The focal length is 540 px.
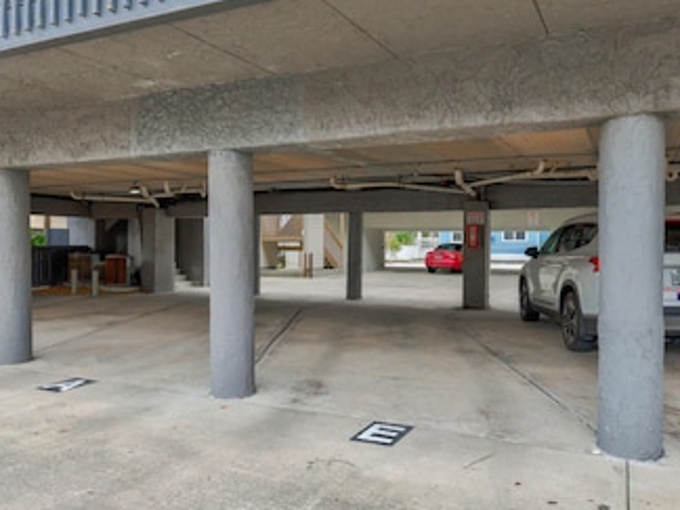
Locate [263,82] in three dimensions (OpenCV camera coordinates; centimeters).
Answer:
(-60, -141, 453)

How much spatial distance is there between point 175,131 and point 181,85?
416mm

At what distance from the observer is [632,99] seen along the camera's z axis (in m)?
3.17

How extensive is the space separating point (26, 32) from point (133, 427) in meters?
2.86

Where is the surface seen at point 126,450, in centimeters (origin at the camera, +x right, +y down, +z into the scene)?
(-135, 126, 364)

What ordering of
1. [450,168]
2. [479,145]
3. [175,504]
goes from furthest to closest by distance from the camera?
[450,168] > [479,145] > [175,504]

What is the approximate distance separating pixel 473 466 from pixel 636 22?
287 centimetres

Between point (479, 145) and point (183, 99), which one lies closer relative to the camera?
point (183, 99)

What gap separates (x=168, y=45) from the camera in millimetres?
3919

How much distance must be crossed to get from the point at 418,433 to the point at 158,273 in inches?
535

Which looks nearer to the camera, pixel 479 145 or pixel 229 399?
pixel 229 399

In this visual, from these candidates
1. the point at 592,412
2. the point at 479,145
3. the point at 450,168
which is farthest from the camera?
the point at 450,168

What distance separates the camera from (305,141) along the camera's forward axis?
4.39 metres

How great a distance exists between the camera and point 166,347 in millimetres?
7380

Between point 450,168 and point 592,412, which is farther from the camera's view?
point 450,168

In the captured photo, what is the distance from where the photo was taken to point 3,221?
20.9ft

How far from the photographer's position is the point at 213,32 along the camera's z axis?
367cm

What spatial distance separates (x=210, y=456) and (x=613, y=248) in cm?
285

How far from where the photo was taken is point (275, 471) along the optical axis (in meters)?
3.23

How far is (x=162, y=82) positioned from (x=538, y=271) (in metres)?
6.31

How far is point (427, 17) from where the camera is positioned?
3.24 metres

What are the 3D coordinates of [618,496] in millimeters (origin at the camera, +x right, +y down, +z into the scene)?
(1484, 1279, 2733)

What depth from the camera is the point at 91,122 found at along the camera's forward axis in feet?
18.1
